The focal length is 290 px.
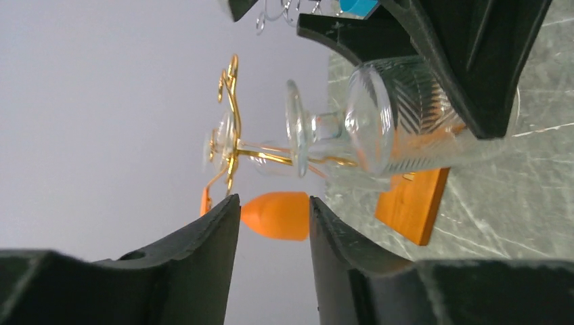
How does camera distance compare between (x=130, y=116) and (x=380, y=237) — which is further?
(x=130, y=116)

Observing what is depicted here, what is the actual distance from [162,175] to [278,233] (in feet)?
1.173

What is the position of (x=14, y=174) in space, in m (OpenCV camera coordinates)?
(-0.552, 0.020, 0.587)

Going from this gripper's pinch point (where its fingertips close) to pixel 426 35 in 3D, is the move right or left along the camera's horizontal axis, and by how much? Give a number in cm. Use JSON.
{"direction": "right", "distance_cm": 6.8}

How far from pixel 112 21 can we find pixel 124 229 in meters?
0.480

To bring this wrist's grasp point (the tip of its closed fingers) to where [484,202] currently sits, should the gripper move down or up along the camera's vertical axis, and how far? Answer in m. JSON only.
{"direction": "down", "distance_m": 0.034}

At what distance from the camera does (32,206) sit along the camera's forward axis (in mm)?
591

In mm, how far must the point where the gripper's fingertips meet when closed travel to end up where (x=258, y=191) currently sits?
608

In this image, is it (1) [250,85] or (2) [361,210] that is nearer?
(2) [361,210]

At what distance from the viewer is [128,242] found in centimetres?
63.8

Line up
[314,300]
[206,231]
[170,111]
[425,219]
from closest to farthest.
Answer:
[206,231] → [425,219] → [170,111] → [314,300]

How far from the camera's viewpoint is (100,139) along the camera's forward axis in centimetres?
64.2

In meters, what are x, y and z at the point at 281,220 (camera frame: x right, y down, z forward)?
(-0.007, 0.088, 0.462)

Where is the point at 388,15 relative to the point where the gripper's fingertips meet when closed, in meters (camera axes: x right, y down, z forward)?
(0.077, -0.120, 0.051)

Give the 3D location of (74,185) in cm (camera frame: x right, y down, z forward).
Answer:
(-45.3, 4.6, 61.7)

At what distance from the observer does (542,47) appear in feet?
1.127

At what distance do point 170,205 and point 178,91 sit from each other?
27.6cm

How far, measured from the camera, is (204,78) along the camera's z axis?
73.7 centimetres

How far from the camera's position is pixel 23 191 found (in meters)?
0.588

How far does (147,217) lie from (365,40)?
621 millimetres

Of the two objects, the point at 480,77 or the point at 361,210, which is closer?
the point at 480,77

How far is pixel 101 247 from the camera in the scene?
2.037ft

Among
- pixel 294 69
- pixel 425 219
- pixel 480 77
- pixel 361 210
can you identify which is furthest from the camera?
pixel 294 69

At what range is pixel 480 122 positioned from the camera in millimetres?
136

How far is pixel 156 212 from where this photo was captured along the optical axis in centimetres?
66.4

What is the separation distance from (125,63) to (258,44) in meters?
0.335

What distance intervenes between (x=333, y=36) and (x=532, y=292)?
19.8 cm
